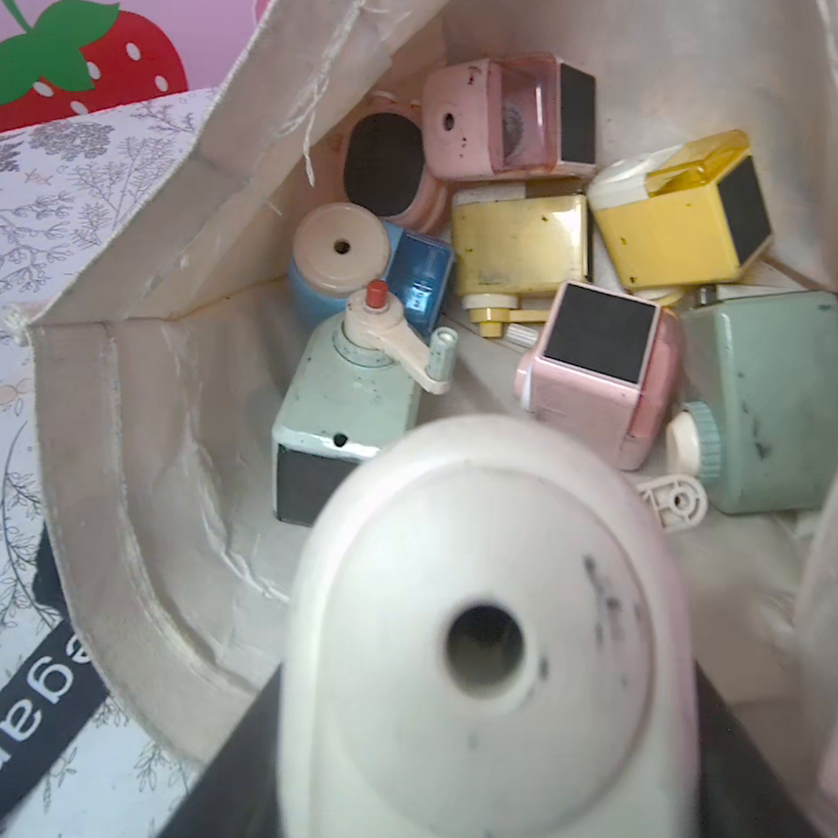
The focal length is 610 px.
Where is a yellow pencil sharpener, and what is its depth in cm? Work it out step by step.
Position in the image: (678, 204)
Edges: (605, 240), (762, 197)
Size in pixels = √((762 - 605)² + (240 - 197)²) = 163 px
Physical size ≈ 7.9 cm
Depth = focal length · physical size / size in pixels = 610 · 7.9 / 163 = 29.6 cm
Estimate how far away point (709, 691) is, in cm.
8.1
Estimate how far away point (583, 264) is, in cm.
33.4
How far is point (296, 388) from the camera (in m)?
0.257
